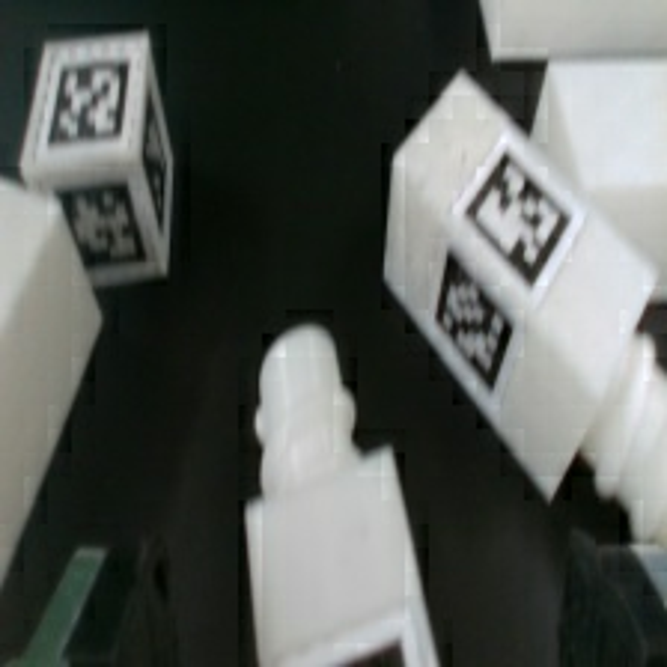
So how far away from us is the spot at pixel (463, 215) in this picture? I need it in inches. A rough figure will do. -> The camera is 5 inches from the spot at pixel (463, 215).
How far from the camera would you say the spot at pixel (617, 132) is? I need it in inches. A rough figure will do. -> 5 inches or so.
Judging from the image, how far is the spot at pixel (552, 272) from the spot at pixel (352, 198)? I need it in inches. A rough figure will do. -> It's about 3 inches.
For the log: distance between the spot at pixel (433, 468) and the spot at pixel (10, 555)? I need it in inches. A rough figure will do. -> Around 4 inches.
Is it the spot at pixel (552, 272) or the spot at pixel (352, 198) that's farther from the camera? -> The spot at pixel (352, 198) is deeper.
Checking: how far is the spot at pixel (617, 132) from the spot at pixel (463, 215)? I need it in inches. A rough figure will do. -> Best guess: 2 inches.
